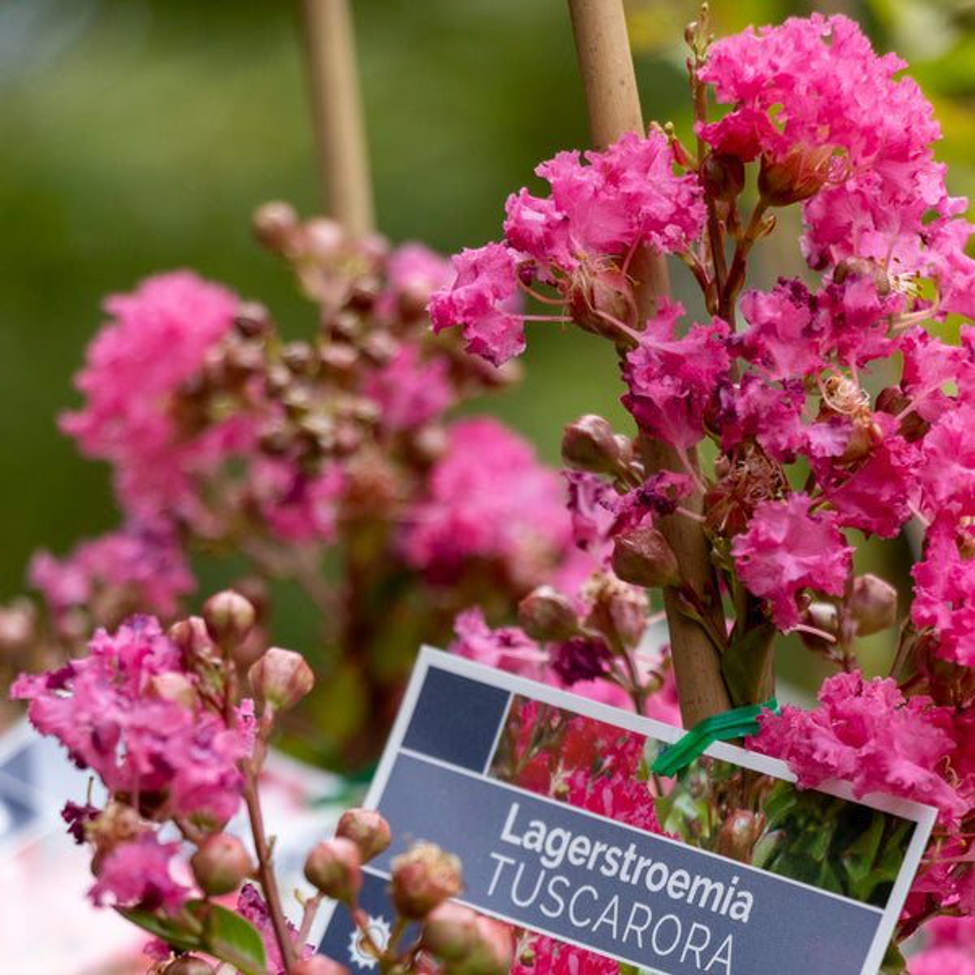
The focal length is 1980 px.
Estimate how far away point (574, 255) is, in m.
0.323
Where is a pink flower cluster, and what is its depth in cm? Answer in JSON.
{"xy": [572, 242], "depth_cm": 32.1}
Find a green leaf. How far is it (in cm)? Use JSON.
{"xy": [163, 928], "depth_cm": 29.7}
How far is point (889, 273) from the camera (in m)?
0.326
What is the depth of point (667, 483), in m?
0.321
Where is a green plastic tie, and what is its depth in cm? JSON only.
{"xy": [710, 735], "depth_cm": 32.9}
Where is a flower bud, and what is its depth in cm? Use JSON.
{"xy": [423, 879], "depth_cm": 29.0}
